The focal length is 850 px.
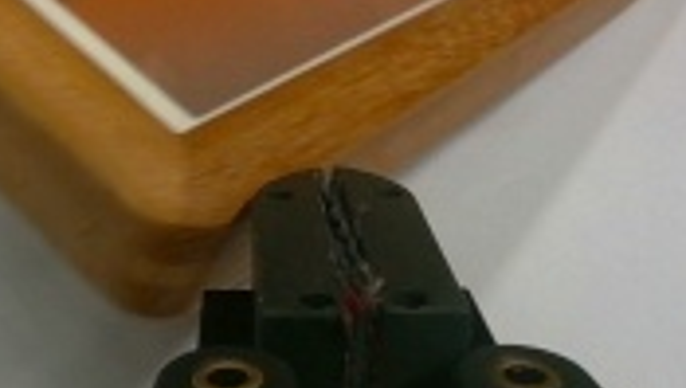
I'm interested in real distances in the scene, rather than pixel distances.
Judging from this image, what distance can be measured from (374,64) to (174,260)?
0.054 meters

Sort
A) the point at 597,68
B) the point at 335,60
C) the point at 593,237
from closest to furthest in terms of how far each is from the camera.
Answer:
the point at 335,60, the point at 593,237, the point at 597,68

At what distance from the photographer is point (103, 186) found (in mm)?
103

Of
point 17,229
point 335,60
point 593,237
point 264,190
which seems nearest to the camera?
point 264,190

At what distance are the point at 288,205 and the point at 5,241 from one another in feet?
0.265

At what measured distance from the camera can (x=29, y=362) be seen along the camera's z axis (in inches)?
5.52

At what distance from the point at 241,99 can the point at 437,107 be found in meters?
0.047

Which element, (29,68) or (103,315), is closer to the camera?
(29,68)

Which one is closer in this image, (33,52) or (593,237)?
(33,52)

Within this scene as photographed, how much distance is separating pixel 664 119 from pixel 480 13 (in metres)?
0.065

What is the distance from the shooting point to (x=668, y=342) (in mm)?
165

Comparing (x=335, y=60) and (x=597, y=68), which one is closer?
(x=335, y=60)

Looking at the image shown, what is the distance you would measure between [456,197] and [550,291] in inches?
1.02

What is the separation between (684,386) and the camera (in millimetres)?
160

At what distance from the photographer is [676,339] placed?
0.166 meters

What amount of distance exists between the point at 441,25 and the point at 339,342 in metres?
0.082

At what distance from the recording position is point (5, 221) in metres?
0.154

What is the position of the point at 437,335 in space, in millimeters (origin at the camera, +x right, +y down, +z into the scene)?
(8, 13, 79)

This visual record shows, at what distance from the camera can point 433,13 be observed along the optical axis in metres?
0.149

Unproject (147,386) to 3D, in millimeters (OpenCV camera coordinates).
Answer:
(-34, 33, 142)

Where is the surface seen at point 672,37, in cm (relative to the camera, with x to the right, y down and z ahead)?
(7.7, -3.7, 21.2)

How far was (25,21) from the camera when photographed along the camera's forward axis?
0.111 metres

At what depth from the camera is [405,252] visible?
0.287 ft
